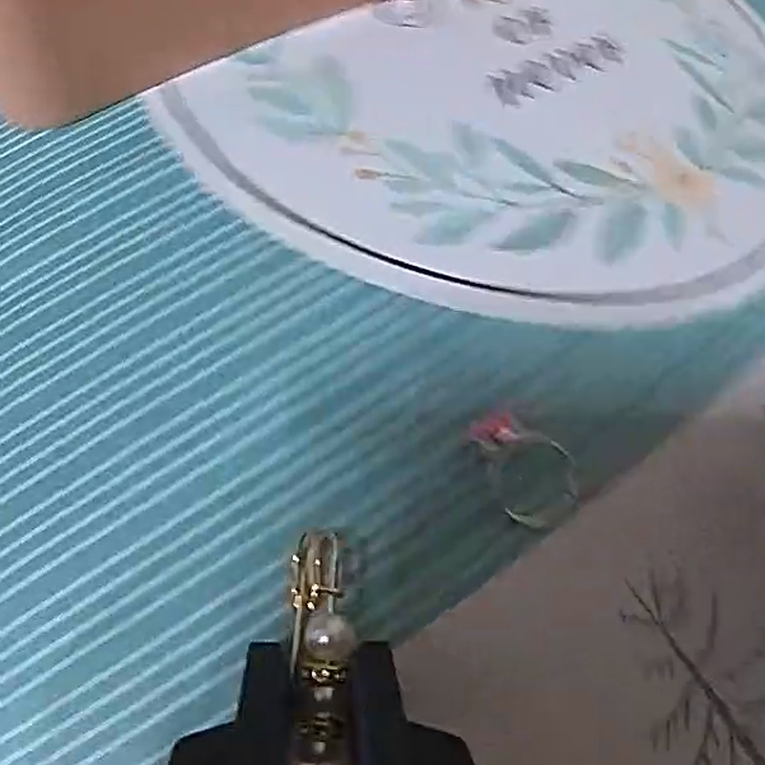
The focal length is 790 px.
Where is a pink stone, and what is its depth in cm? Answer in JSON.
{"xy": [525, 467], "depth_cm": 14.3}
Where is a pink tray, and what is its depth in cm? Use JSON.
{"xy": [105, 32], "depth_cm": 15.9}
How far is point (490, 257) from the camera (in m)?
0.160
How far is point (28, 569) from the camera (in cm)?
13.7
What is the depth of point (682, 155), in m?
0.174
